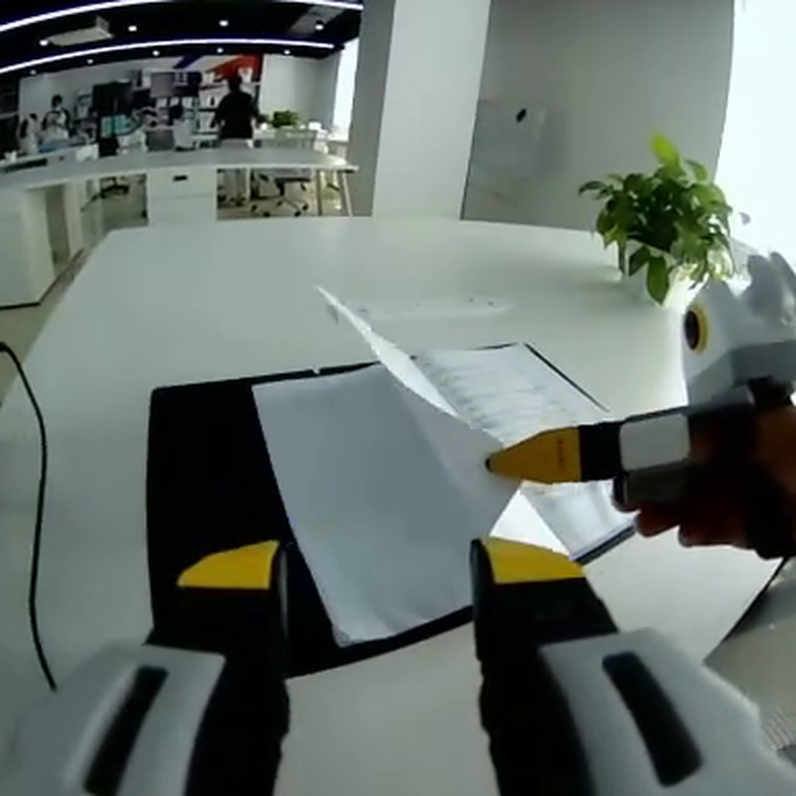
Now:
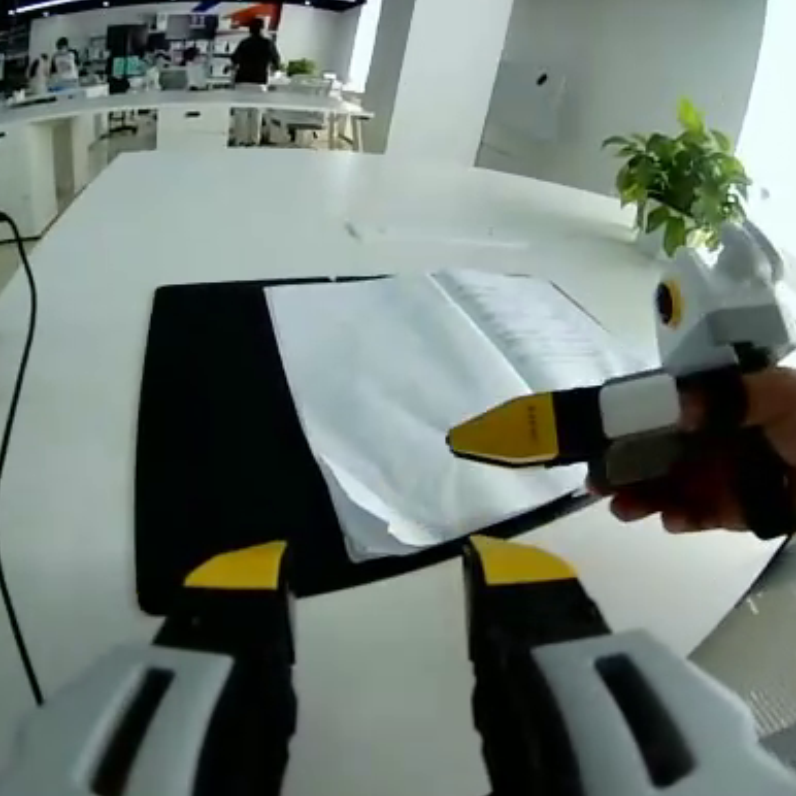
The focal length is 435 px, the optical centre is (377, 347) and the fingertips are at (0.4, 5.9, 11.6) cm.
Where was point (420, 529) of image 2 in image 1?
[403, 615]
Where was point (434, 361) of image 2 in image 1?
[415, 454]
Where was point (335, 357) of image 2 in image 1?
[320, 460]
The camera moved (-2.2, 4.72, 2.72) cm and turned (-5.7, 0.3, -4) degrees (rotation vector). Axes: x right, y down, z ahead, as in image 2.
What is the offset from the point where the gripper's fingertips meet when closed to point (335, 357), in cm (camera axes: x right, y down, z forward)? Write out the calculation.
Same point in image 1: (320, 460)
Lens distortion: small
With the camera's turn undone = (320, 460) rotated by (5.7, -0.3, 4) degrees = (313, 411)
Parallax in y = 411 - 357 = 54 px
Pixels from centre = 411 - 347 = 64 px
Depth = (focal length * move down - pixels from centre * move ahead) / parallax = (435 * 4.72 - 64 * 2.72) / 54 = (2053.2 - 174.08) / 54 = 1879.12 / 54 = 34.8 cm
Right of the camera = (x - centre x) * depth / focal length = (335 - 377) * 34.8 / 435 = -3.4 cm
Down from the camera = (y - centre y) * depth / focal length = (357 - 347) * 34.8 / 435 = 0.8 cm
From the fingertips = (right, down, depth) - fingertips = (-3.4, 0.8, 34.8) - (0.4, 5.9, 11.6) = (-3.8, -5.1, 23.2) cm
Between the fingers? no
